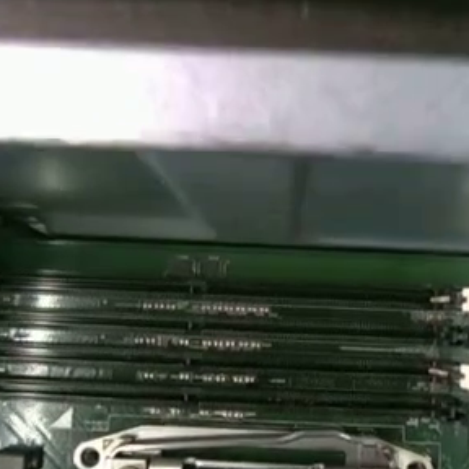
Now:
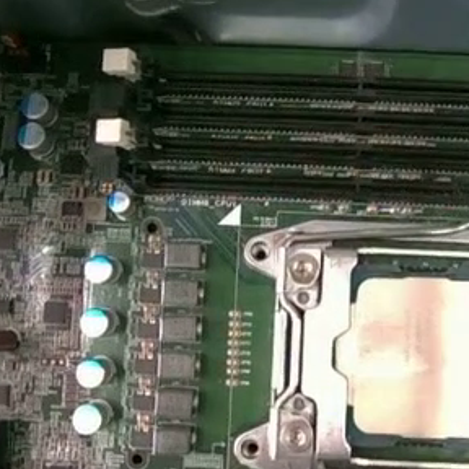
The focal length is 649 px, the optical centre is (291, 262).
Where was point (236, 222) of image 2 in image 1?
[68, 425]
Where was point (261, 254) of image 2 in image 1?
[91, 459]
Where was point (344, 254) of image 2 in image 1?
[170, 466]
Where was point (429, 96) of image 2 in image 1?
[262, 299]
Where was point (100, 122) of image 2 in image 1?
out of view
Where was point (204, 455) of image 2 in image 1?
out of view
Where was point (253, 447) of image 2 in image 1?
out of view
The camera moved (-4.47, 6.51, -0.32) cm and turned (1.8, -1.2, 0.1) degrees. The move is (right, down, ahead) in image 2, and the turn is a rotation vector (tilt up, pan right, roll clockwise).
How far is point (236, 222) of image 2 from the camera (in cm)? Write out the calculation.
In image 1: (68, 425)
Lens distortion: small
Without the rotation = (68, 425) rotated by (-1.8, 1.2, -0.1) degrees = (82, 446)
Shift in y = 446 − 222 = 224 px
Pixels from centre = 446 − 262 = 184 px
Depth = (focal length × move down − pixels from centre × move ahead) / shift = (649 × 6.51 − 184 × (-0.32)) / 224 = (4224.99 − (-58.88)) / 224 = 4283.87 / 224 = 19.1 cm
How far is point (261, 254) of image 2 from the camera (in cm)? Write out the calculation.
In image 1: (91, 459)
Lens distortion: small
Without the rotation = (91, 459) rotated by (-1.8, 1.2, -0.1) degrees = (104, 481)
Shift in y = 481 − 254 = 227 px
Pixels from centre = 481 − 262 = 219 px
Depth = (focal length × move down − pixels from centre × move ahead) / shift = (649 × 6.51 − 219 × (-0.32)) / 227 = (4224.99 − (-70.08)) / 227 = 4295.07 / 227 = 18.9 cm
